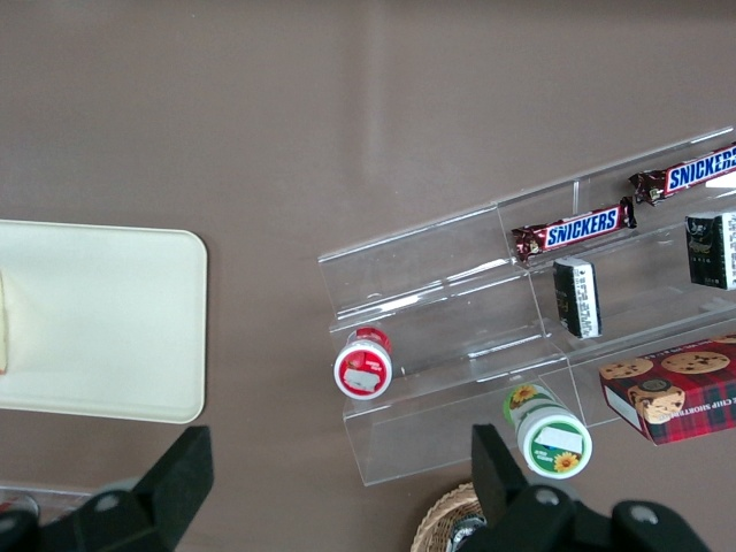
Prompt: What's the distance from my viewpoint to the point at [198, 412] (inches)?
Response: about 24.0 inches

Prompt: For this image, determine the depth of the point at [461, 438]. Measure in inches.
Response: about 19.5 inches

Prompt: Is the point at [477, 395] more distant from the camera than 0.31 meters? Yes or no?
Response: yes

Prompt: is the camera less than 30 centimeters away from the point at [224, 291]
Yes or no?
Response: no

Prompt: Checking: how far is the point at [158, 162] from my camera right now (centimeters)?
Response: about 57.7 centimeters

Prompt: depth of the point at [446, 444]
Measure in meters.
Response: about 0.483 meters

